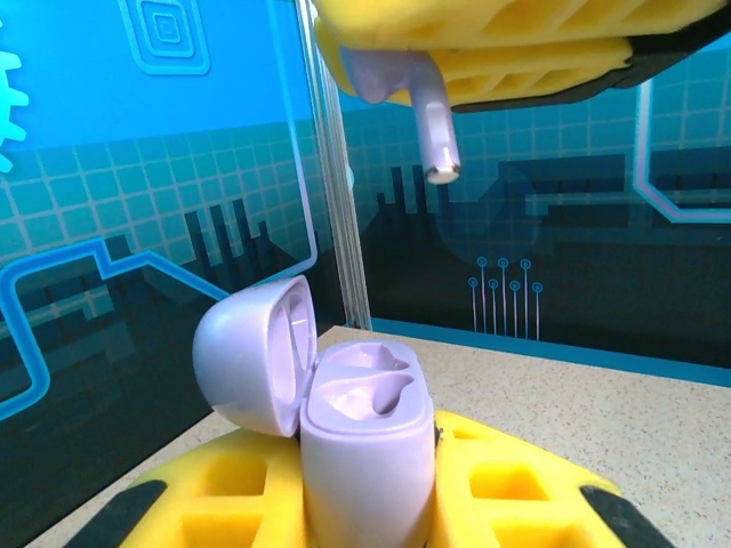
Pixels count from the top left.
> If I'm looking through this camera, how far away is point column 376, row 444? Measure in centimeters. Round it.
about 6 centimeters
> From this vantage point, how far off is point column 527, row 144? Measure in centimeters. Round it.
about 66 centimeters
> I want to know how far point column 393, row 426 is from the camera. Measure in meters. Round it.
about 0.06 meters
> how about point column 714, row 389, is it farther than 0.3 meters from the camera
yes
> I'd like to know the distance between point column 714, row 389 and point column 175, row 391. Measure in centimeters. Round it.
about 71 centimeters
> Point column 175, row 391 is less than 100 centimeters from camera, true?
yes
